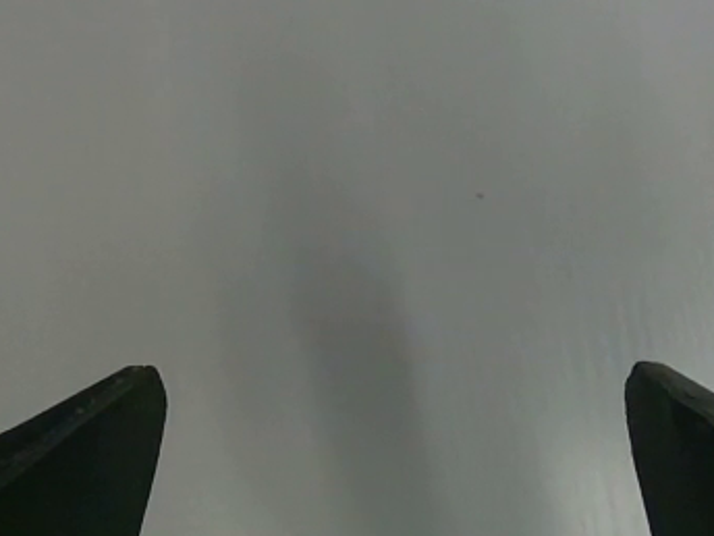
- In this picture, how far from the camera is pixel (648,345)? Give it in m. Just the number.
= 0.253
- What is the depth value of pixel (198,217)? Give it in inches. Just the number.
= 11.3
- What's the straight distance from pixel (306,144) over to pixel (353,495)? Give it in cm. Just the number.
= 12.0
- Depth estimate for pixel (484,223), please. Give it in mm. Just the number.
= 265
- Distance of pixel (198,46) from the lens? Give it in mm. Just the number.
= 287
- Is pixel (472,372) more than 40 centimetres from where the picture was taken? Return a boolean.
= false
